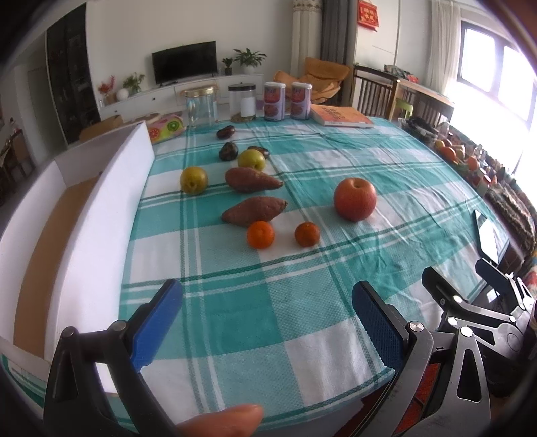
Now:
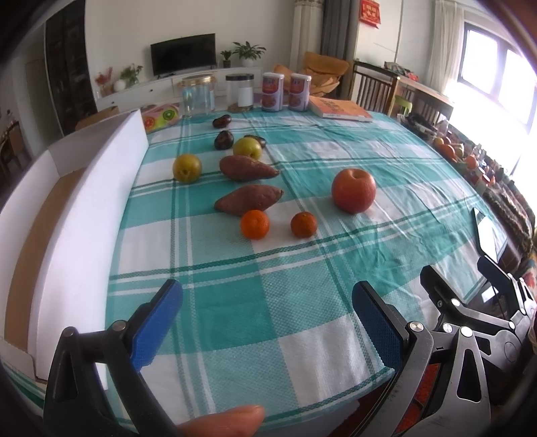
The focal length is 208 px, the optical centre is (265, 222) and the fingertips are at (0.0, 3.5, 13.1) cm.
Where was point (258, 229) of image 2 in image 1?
[263, 238]
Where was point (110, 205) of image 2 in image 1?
[120, 217]
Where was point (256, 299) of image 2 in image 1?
[263, 305]
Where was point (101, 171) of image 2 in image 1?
[111, 184]
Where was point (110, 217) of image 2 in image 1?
[120, 228]
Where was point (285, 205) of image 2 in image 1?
[289, 215]
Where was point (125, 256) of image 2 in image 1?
[137, 266]
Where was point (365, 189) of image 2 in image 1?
[366, 198]
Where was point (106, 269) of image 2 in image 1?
[118, 279]
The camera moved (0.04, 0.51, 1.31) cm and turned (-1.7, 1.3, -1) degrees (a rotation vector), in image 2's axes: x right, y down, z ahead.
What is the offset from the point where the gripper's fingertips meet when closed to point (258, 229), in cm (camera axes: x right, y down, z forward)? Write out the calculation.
Same point in image 1: (263, 238)
Lens distortion: small
Without the rotation = (263, 238) rotated by (1.7, -1.3, 1) degrees = (258, 232)
Shift in y = 232 - 229 = 3 px, too small to triangulate
Depth by eye ≈ 23.8 cm
Right of the camera = (x - centre x) · depth / focal length = (258 - 265) · 23.8 / 208 = -0.8 cm
Down from the camera = (y - centre y) · depth / focal length = (229 - 222) · 23.8 / 208 = 0.8 cm
From the fingertips = (right, down, depth) - fingertips = (-0.8, 0.8, 23.8) - (0.0, 3.5, 13.1) = (-0.8, -2.7, 10.7) cm
Between the fingers? no
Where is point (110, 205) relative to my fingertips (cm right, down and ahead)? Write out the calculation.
Same point in image 1: (120, 217)
Lens distortion: too large to triangulate
Depth by eye ≈ 22.8 cm
Right of the camera ≈ -21.4 cm
Down from the camera ≈ -2.3 cm
From the fingertips = (right, down, depth) - fingertips = (-21.4, -2.3, 22.8) - (0.0, 3.5, 13.1) = (-21.4, -5.8, 9.7) cm
Between the fingers? no
